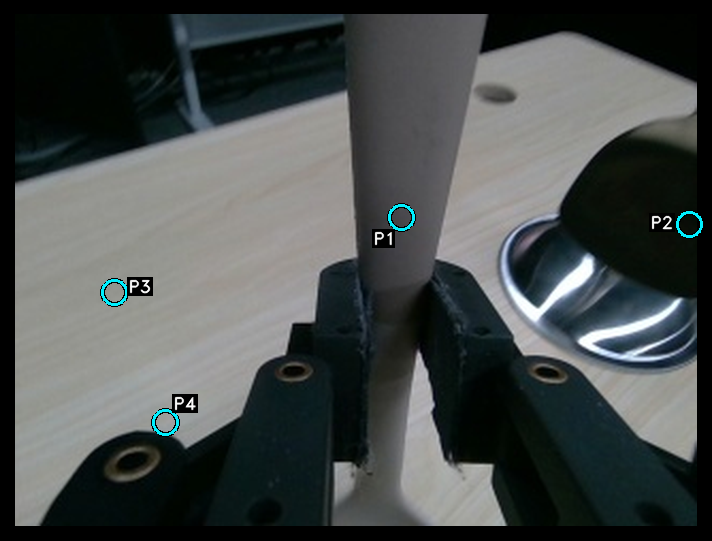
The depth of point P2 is 20.9 centimetres.
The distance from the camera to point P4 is 24.9 centimetres.
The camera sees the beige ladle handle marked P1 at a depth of 7.8 centimetres.
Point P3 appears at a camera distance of 30.9 centimetres.
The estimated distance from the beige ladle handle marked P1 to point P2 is 19.4 centimetres.
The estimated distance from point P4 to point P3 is 10.8 centimetres.
